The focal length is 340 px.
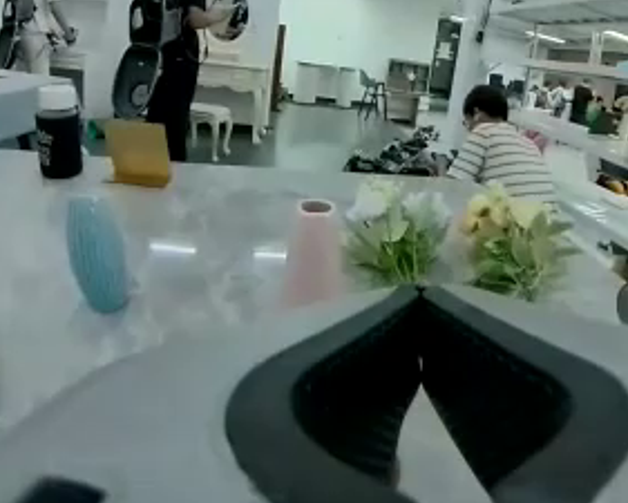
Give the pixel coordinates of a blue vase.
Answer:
(97, 255)

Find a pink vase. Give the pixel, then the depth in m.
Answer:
(316, 251), 0.335 m

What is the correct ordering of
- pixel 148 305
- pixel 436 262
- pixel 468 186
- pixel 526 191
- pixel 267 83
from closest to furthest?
1. pixel 148 305
2. pixel 436 262
3. pixel 468 186
4. pixel 526 191
5. pixel 267 83

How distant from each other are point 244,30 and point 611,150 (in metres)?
3.387

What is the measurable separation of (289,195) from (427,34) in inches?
211.57

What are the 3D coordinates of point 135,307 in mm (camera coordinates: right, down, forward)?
(-190, 67, 383)

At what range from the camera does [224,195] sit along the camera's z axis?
62.4cm

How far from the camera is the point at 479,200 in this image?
46.6cm

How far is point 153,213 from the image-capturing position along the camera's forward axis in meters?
0.551

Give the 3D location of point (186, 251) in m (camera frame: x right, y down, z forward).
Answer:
(-0.169, 0.005, 0.476)

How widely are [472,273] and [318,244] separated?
24.6 cm

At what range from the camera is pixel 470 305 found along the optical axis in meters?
0.092

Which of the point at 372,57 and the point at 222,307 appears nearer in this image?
the point at 222,307

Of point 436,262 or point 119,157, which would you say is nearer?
point 436,262

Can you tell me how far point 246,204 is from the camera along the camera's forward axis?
1.988 ft

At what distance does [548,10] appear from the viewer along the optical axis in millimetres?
1521

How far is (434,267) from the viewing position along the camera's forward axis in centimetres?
46.9

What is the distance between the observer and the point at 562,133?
163.1cm

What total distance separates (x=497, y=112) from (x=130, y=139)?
54.31 inches
